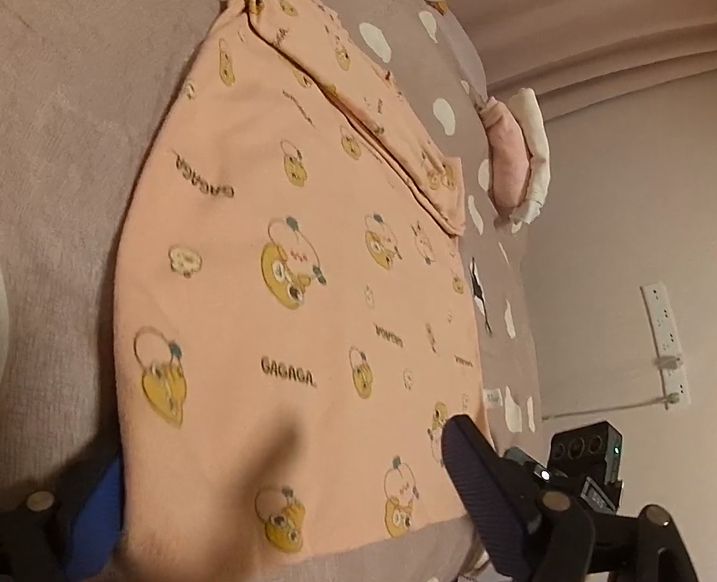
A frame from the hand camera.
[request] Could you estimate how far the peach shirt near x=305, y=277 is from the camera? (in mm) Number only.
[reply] 179
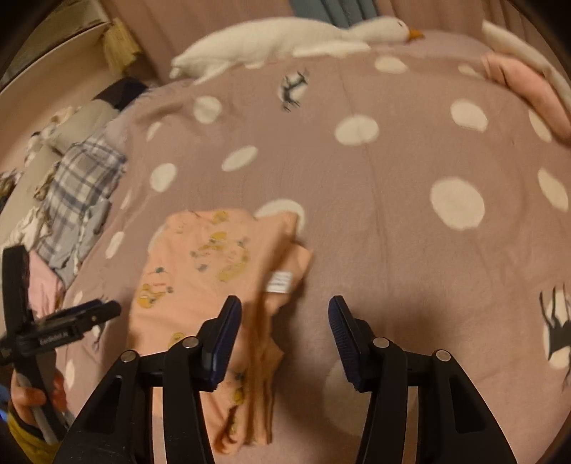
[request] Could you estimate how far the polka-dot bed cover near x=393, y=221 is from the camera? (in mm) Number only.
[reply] 183
